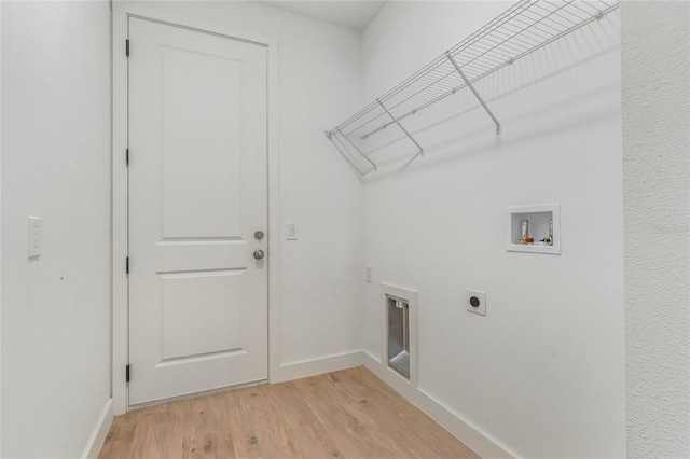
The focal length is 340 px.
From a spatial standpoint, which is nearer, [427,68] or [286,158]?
[427,68]

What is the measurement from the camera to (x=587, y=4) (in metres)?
1.10

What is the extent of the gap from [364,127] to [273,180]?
2.49ft

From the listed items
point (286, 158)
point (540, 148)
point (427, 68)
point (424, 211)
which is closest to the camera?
point (540, 148)

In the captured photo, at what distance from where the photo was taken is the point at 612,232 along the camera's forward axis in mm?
1049

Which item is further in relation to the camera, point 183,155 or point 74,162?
point 183,155

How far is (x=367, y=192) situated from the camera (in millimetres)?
2443

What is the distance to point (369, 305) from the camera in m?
2.40

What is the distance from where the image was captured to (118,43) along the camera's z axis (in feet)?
6.08

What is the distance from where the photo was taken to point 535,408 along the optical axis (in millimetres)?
1295

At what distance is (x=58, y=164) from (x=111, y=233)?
0.80 metres

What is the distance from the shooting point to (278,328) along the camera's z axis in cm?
223

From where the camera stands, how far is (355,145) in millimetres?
2410

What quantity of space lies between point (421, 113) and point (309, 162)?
0.81 metres

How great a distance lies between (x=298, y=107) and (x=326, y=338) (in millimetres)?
1598

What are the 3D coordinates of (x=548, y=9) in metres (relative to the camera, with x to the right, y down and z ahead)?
(0.72, -0.79, 1.22)

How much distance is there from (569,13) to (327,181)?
1569mm

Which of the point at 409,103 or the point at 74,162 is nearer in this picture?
the point at 74,162

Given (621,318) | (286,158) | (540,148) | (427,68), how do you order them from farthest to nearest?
(286,158) > (427,68) > (540,148) > (621,318)

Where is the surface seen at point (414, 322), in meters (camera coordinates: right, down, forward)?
(0.39, 0.53, 1.93)

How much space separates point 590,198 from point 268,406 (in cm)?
183

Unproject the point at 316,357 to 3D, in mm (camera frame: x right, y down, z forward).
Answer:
(-196, 878, 2352)

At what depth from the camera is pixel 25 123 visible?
0.92 metres
